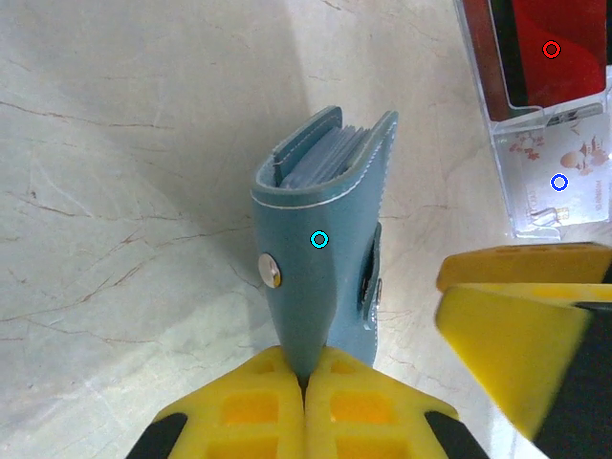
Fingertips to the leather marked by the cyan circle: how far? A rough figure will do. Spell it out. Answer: Four centimetres.
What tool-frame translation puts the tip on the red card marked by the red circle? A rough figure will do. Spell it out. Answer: Right: thirteen centimetres; up: seven centimetres; forward: fourteen centimetres.
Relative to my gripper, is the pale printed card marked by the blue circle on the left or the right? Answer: Right.
